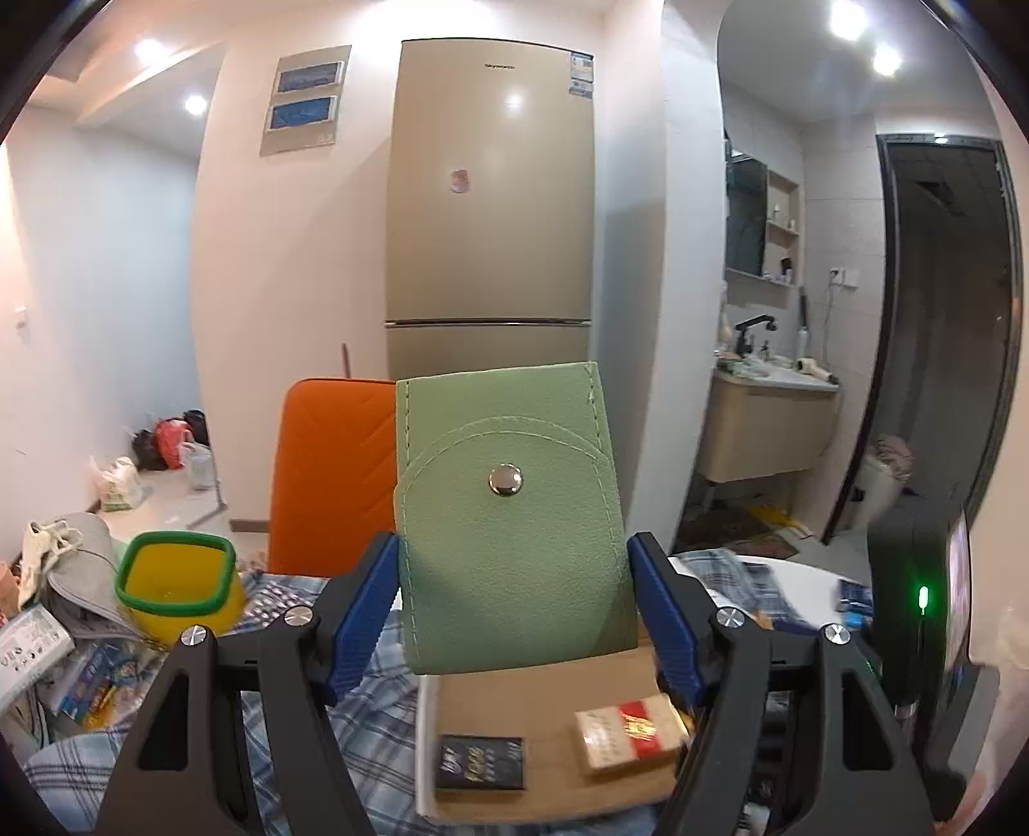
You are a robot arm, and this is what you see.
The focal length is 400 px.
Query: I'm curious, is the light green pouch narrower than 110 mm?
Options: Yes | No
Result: Yes
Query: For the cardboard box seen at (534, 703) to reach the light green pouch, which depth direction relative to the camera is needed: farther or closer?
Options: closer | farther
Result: closer
